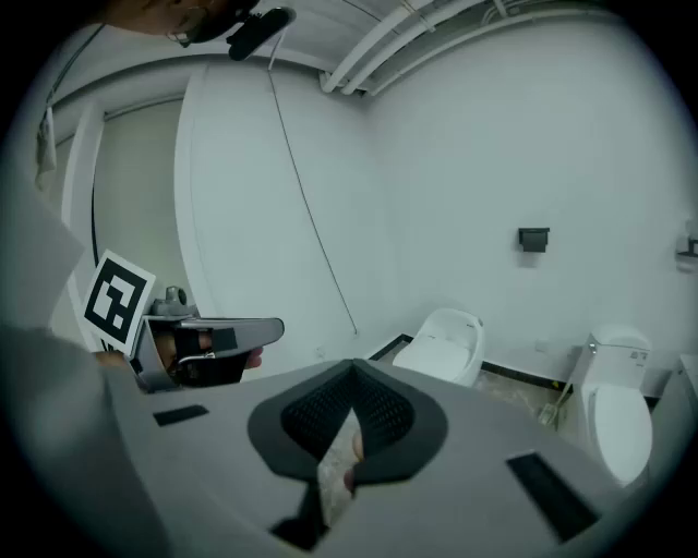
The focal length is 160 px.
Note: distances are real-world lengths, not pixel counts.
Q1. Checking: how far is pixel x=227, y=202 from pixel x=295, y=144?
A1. 60.0 cm

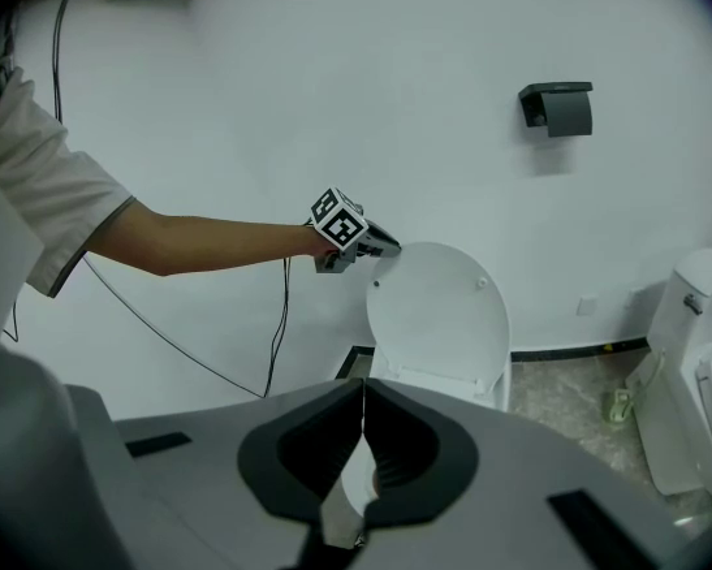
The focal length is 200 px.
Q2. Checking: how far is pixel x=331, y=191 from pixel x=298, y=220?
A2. 60.3 cm

